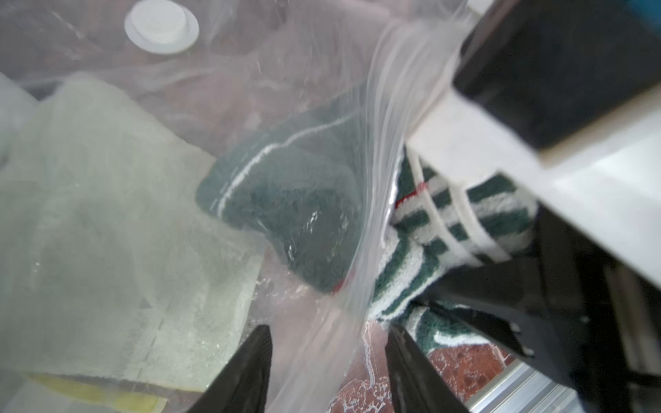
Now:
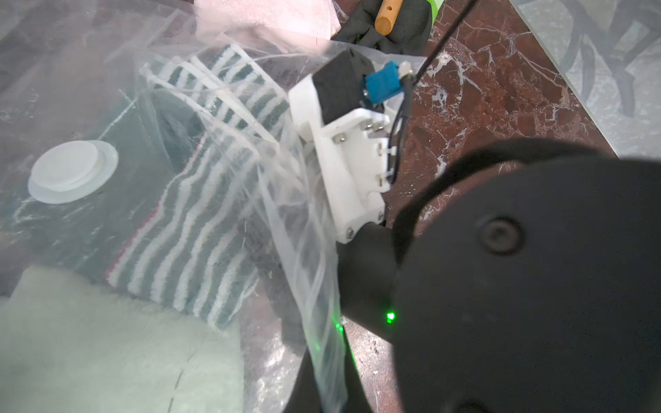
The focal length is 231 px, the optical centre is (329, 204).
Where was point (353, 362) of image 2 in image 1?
moved
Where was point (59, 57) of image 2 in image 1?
out of view
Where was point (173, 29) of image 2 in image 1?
out of view
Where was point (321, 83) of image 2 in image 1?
moved
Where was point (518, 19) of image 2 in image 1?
out of view
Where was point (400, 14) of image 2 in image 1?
out of view
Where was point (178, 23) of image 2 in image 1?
out of view
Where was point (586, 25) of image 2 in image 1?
out of view
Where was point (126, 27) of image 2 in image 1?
out of view
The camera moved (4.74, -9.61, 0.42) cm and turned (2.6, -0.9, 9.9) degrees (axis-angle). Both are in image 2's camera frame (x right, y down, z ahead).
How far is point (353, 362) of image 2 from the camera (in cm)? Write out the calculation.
Same point in image 1: it moved, so can't triangulate
Depth ~ 7.3 cm
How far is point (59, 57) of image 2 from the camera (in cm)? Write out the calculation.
Same point in image 1: out of view, so can't triangulate
Depth ~ 22.2 cm
